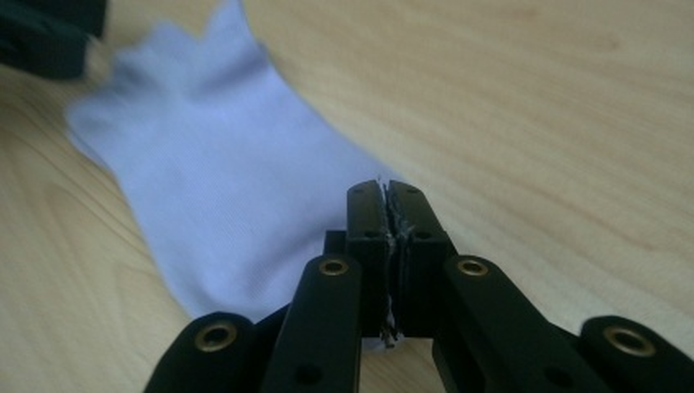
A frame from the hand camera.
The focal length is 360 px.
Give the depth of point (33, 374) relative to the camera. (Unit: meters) 0.120m.
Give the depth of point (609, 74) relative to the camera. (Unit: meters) 0.161m.
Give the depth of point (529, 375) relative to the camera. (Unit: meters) 0.045m.
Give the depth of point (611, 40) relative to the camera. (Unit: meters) 0.172m.
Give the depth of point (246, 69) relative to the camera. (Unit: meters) 0.170m.
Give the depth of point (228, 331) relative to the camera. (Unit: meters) 0.060m.
